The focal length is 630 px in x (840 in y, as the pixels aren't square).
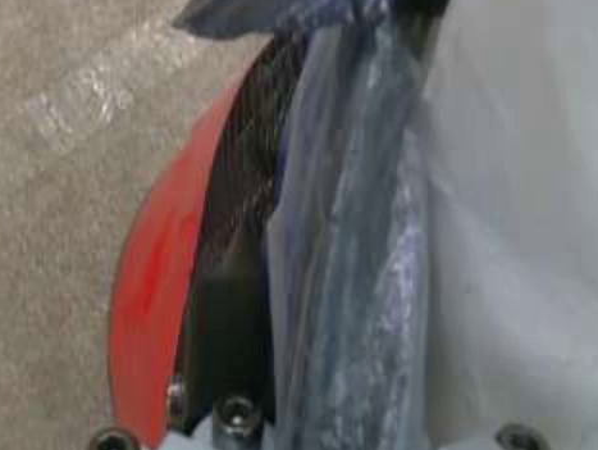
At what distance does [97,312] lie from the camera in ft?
1.397

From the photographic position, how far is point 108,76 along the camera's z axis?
1.604 ft

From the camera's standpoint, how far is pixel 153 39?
1.698 ft

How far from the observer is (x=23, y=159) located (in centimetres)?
43.9

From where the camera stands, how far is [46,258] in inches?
16.69

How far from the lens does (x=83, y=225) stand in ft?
1.452

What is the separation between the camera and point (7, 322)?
1.309 feet
